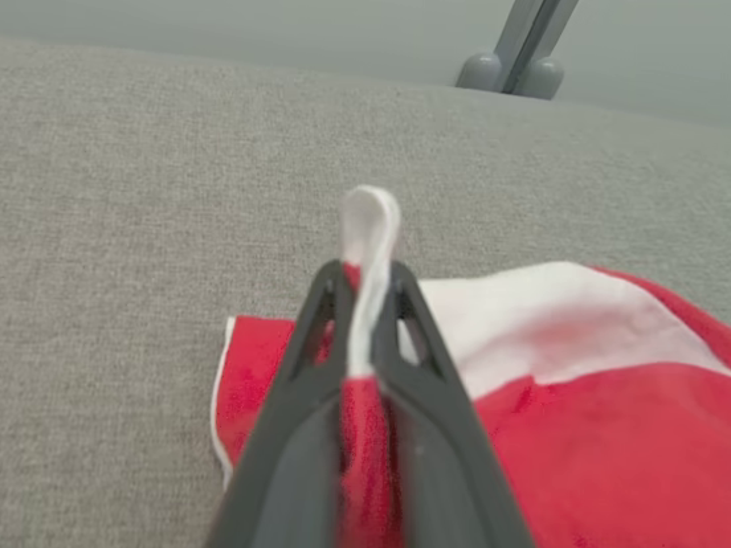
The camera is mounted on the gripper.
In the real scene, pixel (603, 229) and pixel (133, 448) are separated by 0.199 m, point to point.
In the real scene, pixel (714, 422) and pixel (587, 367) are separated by 0.037 m, point to point.
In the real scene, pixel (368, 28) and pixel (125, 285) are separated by 0.443 m, point to point.
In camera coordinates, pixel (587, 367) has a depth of 0.196 m.
